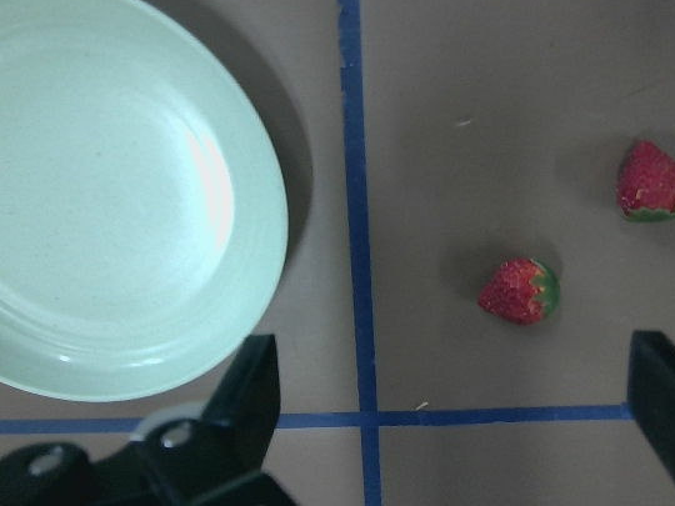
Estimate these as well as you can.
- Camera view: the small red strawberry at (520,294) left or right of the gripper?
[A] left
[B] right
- [B]
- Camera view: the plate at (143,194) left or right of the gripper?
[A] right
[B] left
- [B]
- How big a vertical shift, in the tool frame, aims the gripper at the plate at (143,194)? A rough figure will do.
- 2 centimeters up.
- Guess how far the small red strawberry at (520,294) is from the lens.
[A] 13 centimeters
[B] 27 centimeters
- [B]
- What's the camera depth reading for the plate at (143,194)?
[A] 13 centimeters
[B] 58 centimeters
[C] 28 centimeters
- [C]
